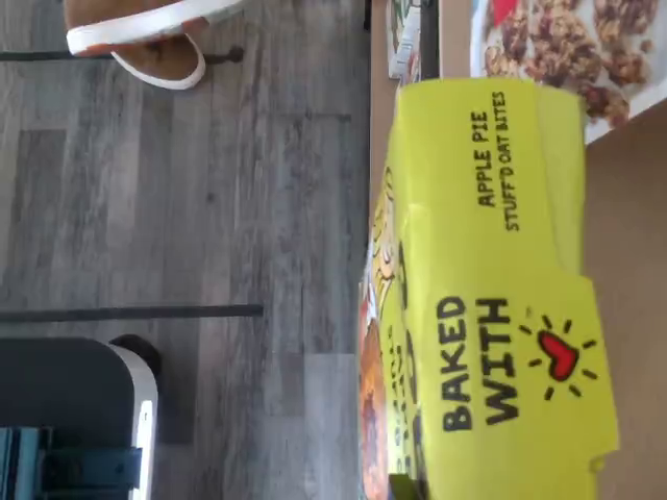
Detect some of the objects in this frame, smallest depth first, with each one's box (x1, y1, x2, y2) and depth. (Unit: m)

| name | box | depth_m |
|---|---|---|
| granola package | [471, 0, 667, 143] | 0.236 |
| granola package | [386, 0, 421, 83] | 0.905 |
| brown shoe | [112, 34, 205, 91] | 1.102 |

